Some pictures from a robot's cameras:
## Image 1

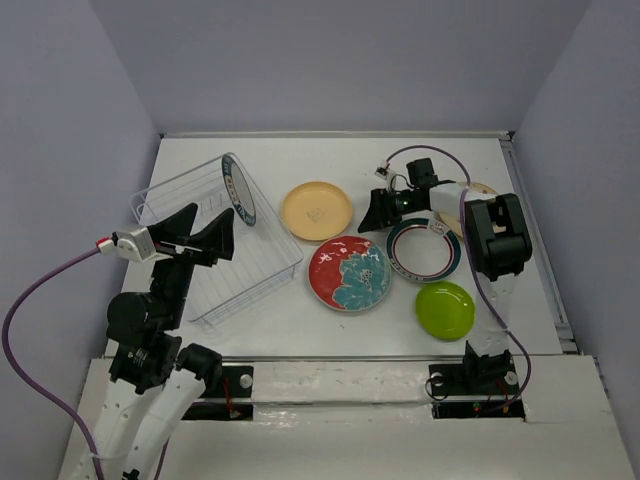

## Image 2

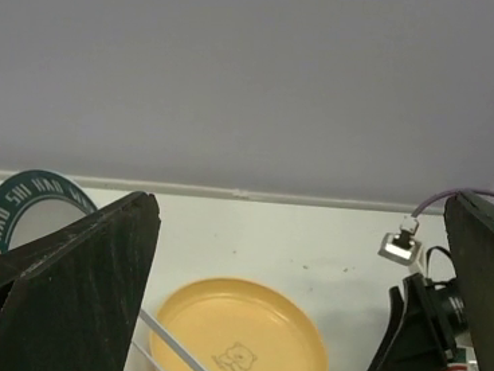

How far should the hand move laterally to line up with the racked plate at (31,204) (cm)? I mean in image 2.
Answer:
Left: 24.4 centimeters.
